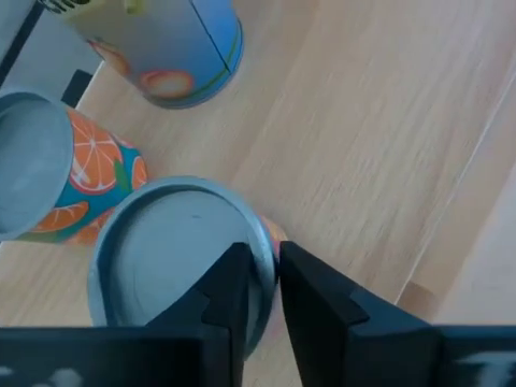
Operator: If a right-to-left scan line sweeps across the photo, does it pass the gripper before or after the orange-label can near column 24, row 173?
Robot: before
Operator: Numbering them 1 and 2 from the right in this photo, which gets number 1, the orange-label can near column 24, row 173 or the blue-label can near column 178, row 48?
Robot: the blue-label can
